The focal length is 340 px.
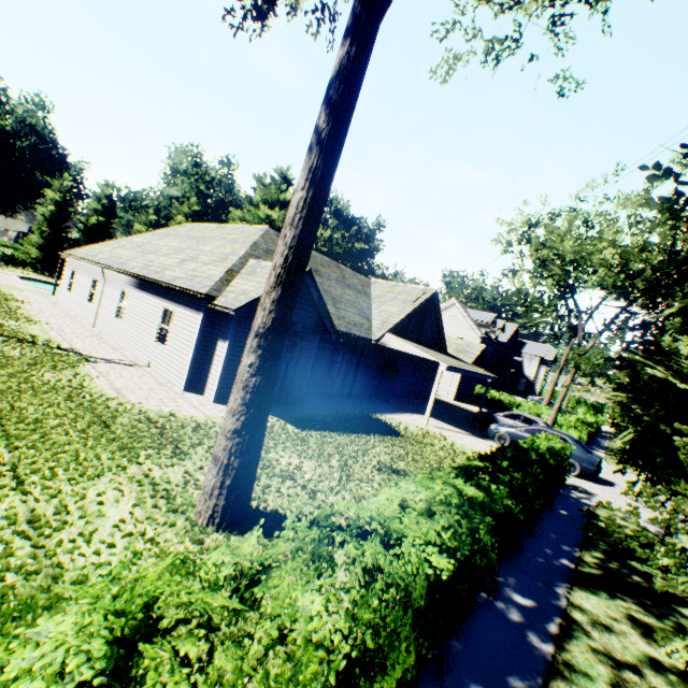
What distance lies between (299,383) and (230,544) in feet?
31.1

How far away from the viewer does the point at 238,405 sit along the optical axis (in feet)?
17.6

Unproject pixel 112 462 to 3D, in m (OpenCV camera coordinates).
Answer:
(-4.29, 2.20, 6.37)

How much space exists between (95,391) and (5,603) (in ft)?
23.3

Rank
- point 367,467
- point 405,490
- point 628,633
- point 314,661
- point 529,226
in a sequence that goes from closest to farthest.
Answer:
point 314,661 → point 405,490 → point 628,633 → point 367,467 → point 529,226

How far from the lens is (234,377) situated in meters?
12.0

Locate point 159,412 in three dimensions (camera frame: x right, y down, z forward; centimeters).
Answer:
(-508, 188, 948)

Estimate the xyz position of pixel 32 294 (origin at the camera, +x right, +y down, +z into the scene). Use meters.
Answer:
(-22.07, -3.54, 24.39)

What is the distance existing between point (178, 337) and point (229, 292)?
105 inches

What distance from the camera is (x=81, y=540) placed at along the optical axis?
14.7ft

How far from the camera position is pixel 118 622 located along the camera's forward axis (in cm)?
184

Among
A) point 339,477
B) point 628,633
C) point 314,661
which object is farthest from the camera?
point 339,477

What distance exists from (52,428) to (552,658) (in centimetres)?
936

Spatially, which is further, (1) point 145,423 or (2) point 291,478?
(1) point 145,423

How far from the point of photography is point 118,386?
10586mm

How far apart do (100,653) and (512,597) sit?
20.5ft

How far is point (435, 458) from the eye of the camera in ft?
40.0

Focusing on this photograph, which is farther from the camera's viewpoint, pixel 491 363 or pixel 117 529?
pixel 491 363

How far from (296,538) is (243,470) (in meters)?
2.64

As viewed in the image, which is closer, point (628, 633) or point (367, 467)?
point (628, 633)

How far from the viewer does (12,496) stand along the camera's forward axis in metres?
4.89

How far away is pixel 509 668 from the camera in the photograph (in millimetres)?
4254

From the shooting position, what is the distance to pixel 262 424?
5.55 m
